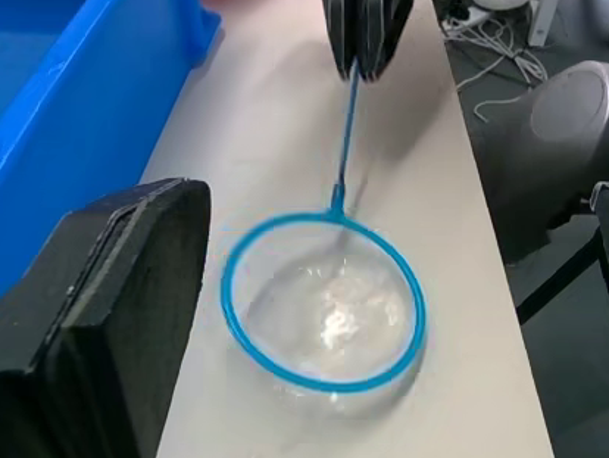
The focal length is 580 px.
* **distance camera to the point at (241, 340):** 21 cm.
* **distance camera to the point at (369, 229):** 24 cm.
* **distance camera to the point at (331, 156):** 28 cm.
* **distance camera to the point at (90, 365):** 6 cm.
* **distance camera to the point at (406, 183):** 27 cm.
